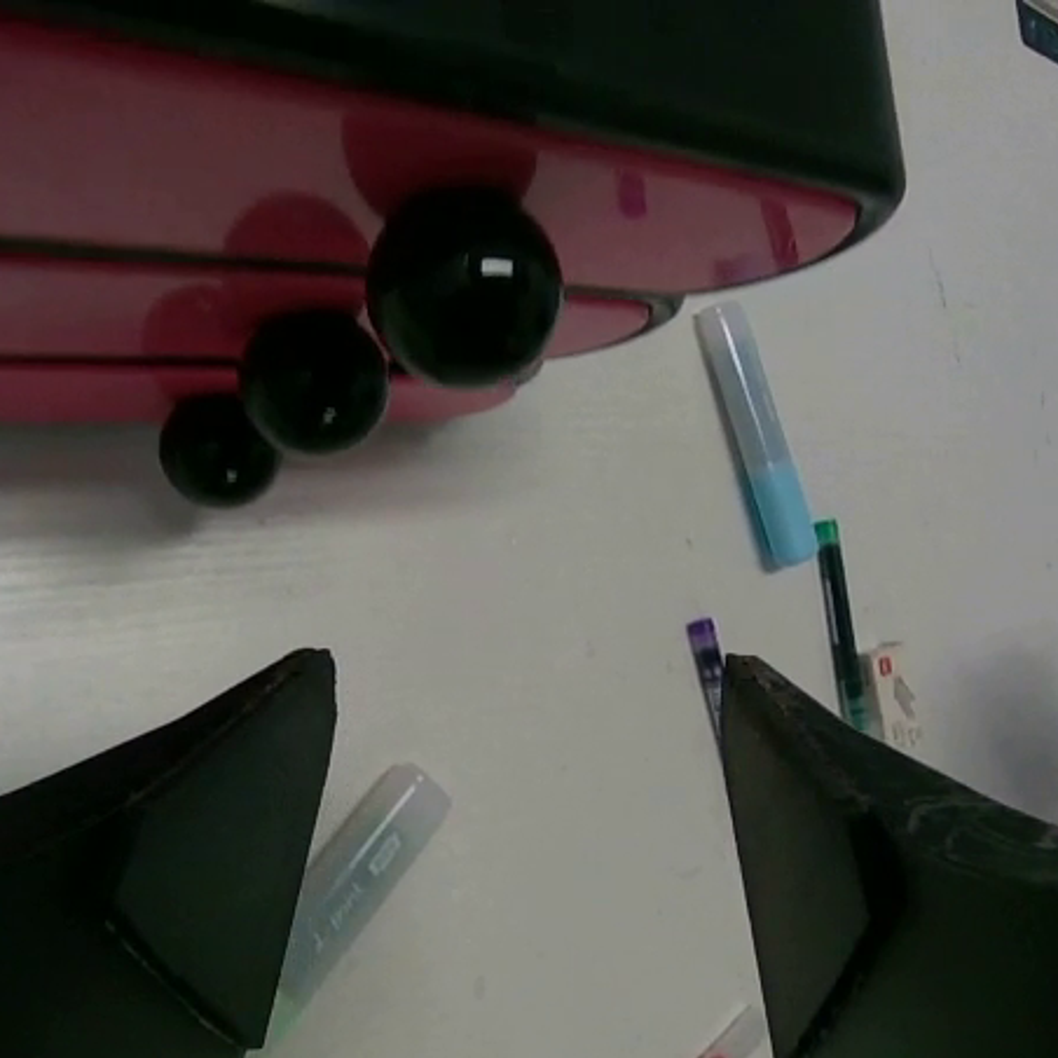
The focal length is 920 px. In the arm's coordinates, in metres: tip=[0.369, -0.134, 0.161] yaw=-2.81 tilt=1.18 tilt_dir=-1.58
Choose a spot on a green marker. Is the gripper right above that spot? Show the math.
Green marker: pixel (832, 555)
Spot straight below the gripper: (219, 698)
Gap right in the image ~ 0.280 m
Gap up in the image ~ 0.073 m
Image right, in the arm's axes = (cos(yaw), sin(yaw)) = (cos(-2.81), sin(-2.81)) = (-0.946, -0.326)
Image up, in the arm's axes = (-sin(yaw), cos(yaw)) = (0.326, -0.946)
Move = gap right * image right + gap up * image up = 0.280 * (-0.946, -0.326) + 0.073 * (0.326, -0.946) = (-0.241, -0.160) m
Target = tip + move = (0.369, -0.134) + (-0.241, -0.160) = (0.128, -0.294) m
Distance to move = sqrt((-0.241)**2 + (-0.160)**2) = 0.289 m
Lined up (within 0.02 m)? 0.289 >= 0.02, so no
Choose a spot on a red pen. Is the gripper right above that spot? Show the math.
Red pen: pixel (743, 1035)
Spot straight below the gripper: (219, 698)
Gap right in the image ~ 0.221 m
Gap up in the image ~ -0.133 m
Image right, in the arm's axes = (cos(yaw), sin(yaw)) = (cos(-2.81), sin(-2.81)) = (-0.946, -0.326)
Image up, in the arm's axes = (-sin(yaw), cos(yaw)) = (0.326, -0.946)
Move = gap right * image right + gap up * image up = 0.221 * (-0.946, -0.326) + (-0.133) * (0.326, -0.946) = (-0.252, 0.054) m
Target = tip + move = (0.369, -0.134) + (-0.252, 0.054) = (0.117, -0.080) m
Distance to move = sqrt((-0.252)**2 + 0.054**2) = 0.258 m
Lined up (within 0.02 m)? 0.258 >= 0.02, so no
